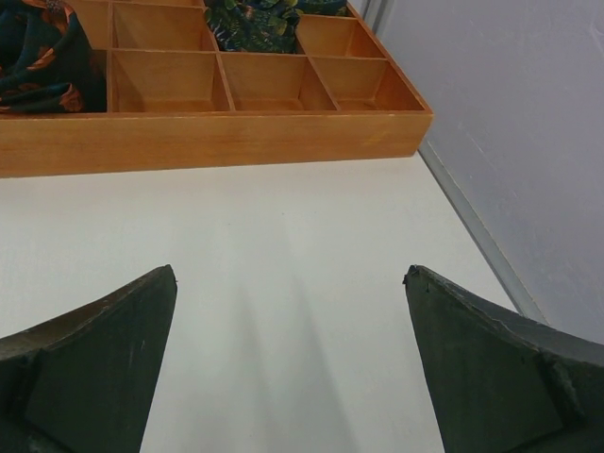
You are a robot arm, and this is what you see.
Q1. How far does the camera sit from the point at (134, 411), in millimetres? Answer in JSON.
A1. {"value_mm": 109}

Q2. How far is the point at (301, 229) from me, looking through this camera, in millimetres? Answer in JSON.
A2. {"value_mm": 301}

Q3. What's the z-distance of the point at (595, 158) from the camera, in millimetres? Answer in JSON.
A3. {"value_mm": 294}

